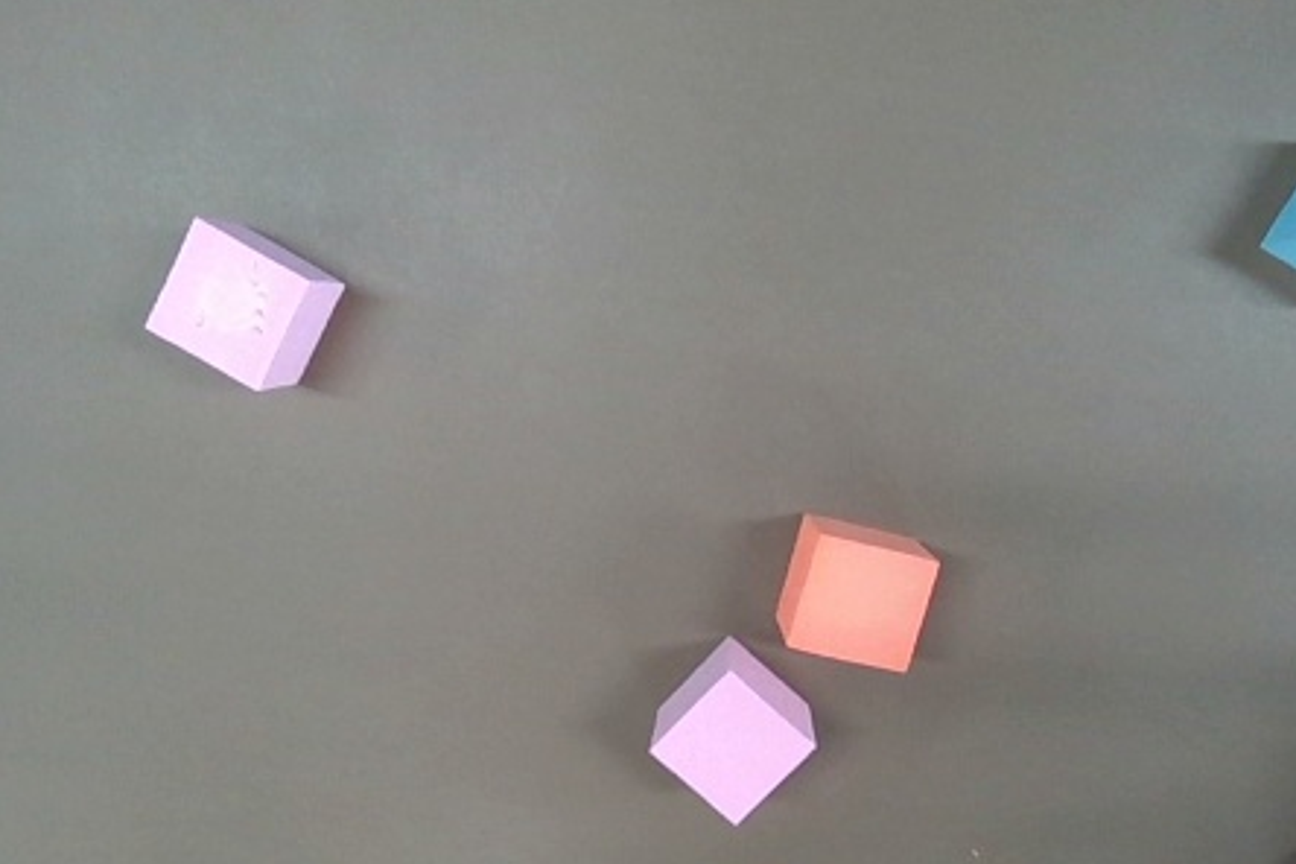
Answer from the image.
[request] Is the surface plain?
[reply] Yes, the surface is plain.
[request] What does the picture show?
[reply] A few coloured cubes lie on a plain grey surface, with part of a blue object at the right edge.
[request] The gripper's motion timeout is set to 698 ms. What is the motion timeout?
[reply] 698 ms
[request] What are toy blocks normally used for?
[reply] They are normally used for stacking and building.
[request] Range to the pale pink cube at (731, 731)? Use millimeters. Just the number.
[reply] 571
[request] Width of the orange cube at (859, 594) please. Use millimeters. Just the number.
[reply] 72
